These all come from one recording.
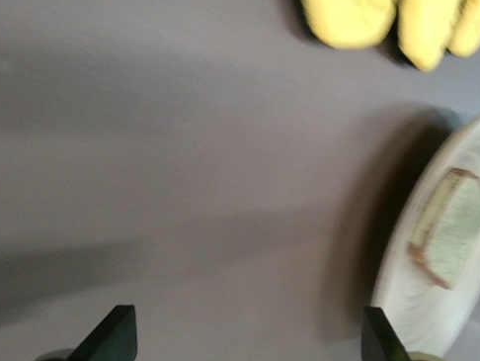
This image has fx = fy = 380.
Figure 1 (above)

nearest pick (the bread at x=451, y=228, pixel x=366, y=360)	pixel x=366, y=360
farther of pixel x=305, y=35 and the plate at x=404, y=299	the plate at x=404, y=299
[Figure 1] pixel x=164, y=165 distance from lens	19 cm
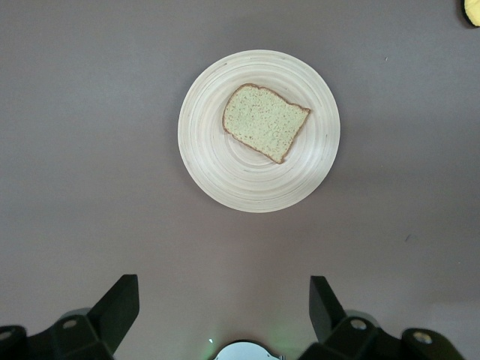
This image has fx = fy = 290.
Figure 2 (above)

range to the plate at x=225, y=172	58 cm
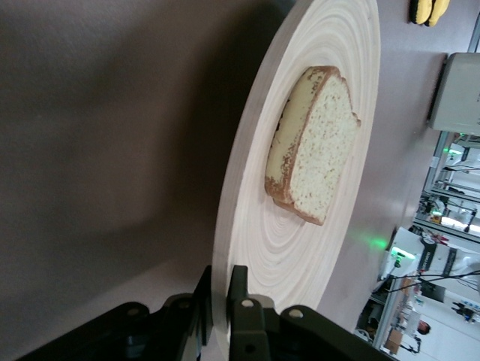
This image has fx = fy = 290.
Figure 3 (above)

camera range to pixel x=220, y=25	17 cm
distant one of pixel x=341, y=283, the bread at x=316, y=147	pixel x=341, y=283
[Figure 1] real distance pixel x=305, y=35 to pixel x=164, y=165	11 cm
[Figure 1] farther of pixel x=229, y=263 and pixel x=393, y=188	pixel x=393, y=188
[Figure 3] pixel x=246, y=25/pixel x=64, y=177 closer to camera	pixel x=64, y=177
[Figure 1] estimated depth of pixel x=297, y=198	26 cm
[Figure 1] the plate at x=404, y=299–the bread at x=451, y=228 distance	9 cm
